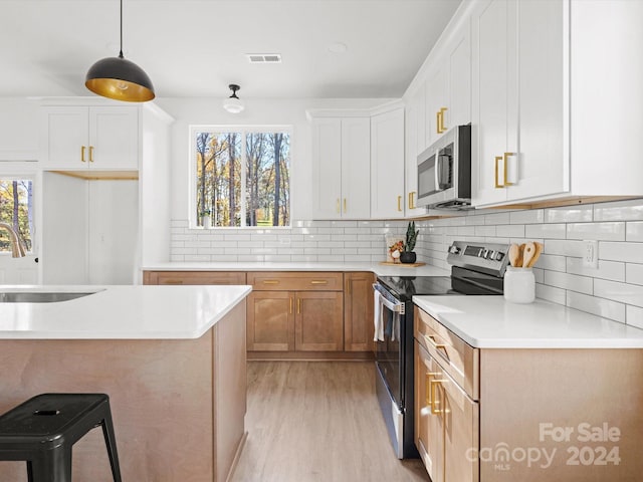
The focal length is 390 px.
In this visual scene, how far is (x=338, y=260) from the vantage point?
4242 mm

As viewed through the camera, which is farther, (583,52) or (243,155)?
(243,155)

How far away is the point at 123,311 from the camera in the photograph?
62.9 inches

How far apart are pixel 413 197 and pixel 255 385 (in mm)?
2004

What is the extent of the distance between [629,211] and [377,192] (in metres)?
2.49

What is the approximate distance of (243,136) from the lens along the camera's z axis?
14.1 feet

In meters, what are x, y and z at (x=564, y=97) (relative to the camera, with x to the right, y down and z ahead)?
(0.77, -0.46, 1.24)

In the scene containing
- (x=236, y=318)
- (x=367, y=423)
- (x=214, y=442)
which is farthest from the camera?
(x=367, y=423)

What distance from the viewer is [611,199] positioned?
4.55 ft

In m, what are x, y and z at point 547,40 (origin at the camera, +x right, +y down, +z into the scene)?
(0.77, -0.68, 1.33)

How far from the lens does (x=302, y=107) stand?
419 cm

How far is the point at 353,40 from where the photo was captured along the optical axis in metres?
2.94

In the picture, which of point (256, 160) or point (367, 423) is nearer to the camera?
point (367, 423)

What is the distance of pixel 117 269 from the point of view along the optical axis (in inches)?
161

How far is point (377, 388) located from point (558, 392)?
68.5 inches

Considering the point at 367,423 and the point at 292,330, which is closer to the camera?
the point at 367,423

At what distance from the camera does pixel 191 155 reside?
4.27 m

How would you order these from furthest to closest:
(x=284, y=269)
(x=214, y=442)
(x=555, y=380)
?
(x=284, y=269), (x=214, y=442), (x=555, y=380)

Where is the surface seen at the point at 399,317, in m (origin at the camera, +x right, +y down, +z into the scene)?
(0.42, 0.41, 2.11)

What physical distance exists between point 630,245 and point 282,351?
2.89m

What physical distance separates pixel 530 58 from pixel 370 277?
242cm

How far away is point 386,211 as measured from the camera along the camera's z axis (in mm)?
3711

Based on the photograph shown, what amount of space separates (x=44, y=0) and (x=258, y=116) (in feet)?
6.80
